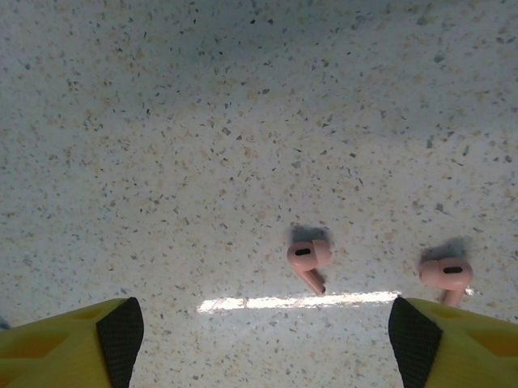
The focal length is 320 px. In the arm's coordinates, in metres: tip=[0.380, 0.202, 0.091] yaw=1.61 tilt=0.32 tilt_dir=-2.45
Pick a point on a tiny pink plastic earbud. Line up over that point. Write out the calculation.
Tiny pink plastic earbud: pixel (306, 255)
Where the gripper would land: (293, 232)
Offset right in the image ≈ 0.008 m
Offset up in the image ≈ -0.007 m
Image right, in the arm's axes = (cos(yaw), sin(yaw)) = (cos(1.61), sin(1.61)) = (-0.039, 0.999)
Image up, in the arm's axes = (-sin(yaw), cos(yaw)) = (-0.999, -0.039)
Move = offset right · image right + offset up · image up = 0.008 · (-0.039, 0.999) + (-0.007) · (-0.999, -0.039) = (0.007, 0.008) m
Goal = tip + move = (0.380, 0.202) + (0.007, 0.008) = (0.387, 0.210) m
Distance to move = √(0.007² + 0.008²) = 0.011 m
Lined up already (within 0.02 m)? 0.011 < 0.02, so yes
